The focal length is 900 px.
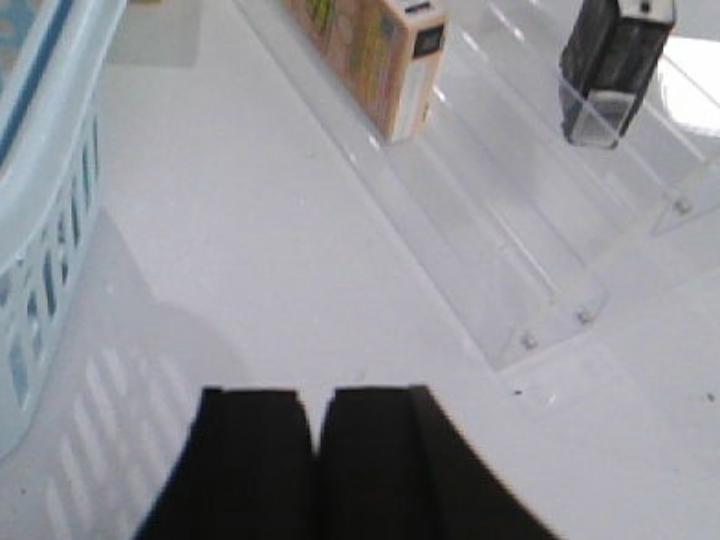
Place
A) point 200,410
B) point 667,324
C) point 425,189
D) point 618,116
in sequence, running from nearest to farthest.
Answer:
point 200,410 < point 618,116 < point 667,324 < point 425,189

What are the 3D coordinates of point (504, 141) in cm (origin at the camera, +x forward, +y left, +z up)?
(51.0, -8.1, 7.2)

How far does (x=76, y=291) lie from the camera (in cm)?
42.3

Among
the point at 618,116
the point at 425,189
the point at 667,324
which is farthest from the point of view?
the point at 425,189

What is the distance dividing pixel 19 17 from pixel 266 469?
0.345m

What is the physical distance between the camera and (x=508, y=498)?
91mm

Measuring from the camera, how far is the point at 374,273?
0.448 metres

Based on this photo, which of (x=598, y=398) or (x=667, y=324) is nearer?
(x=598, y=398)

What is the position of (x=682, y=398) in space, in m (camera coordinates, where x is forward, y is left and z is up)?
(0.430, -0.146, -0.058)

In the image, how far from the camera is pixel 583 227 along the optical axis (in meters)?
0.481

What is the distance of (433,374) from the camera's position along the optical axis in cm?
42.1

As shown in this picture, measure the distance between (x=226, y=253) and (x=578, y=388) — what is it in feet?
0.583

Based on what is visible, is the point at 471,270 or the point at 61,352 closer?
the point at 61,352

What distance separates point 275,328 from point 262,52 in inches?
7.52

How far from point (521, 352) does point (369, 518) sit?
1.139 feet

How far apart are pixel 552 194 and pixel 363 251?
0.367ft

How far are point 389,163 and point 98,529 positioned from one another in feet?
0.782

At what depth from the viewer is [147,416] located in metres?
0.392

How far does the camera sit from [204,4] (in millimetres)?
550

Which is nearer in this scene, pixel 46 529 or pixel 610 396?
pixel 46 529

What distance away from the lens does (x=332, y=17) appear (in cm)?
49.2

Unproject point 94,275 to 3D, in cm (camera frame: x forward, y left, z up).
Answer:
(42.9, 12.8, -0.3)

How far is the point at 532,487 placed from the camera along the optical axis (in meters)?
0.397
